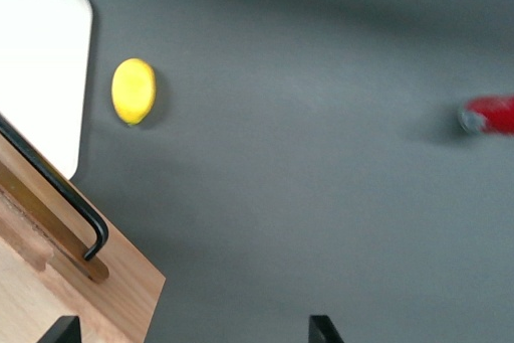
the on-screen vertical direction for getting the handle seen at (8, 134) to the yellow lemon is up
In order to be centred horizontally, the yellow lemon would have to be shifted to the right.
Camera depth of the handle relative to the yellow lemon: closer.
